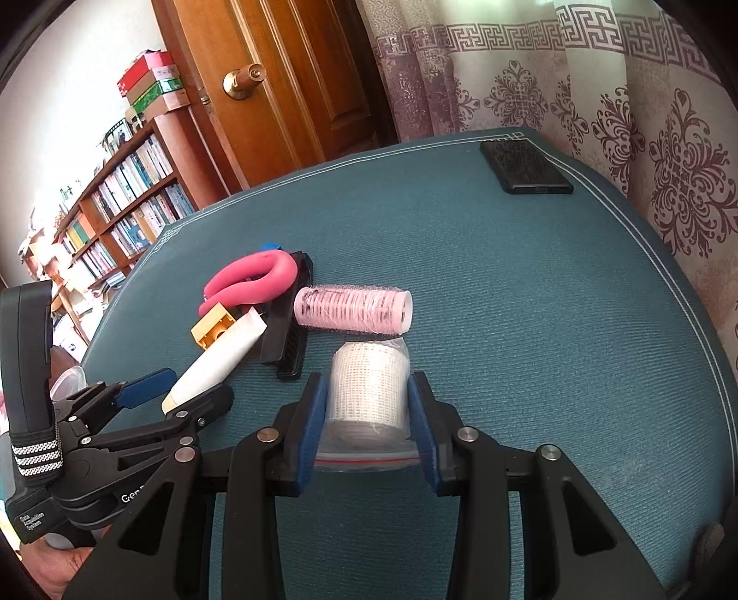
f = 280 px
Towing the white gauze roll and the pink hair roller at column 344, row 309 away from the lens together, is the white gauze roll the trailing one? Yes.
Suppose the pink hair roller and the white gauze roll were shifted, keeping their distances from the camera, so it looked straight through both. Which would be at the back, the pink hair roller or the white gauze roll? The pink hair roller.
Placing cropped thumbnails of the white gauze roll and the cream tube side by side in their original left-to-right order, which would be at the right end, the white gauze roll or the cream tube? The white gauze roll.
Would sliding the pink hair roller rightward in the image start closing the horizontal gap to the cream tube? No.
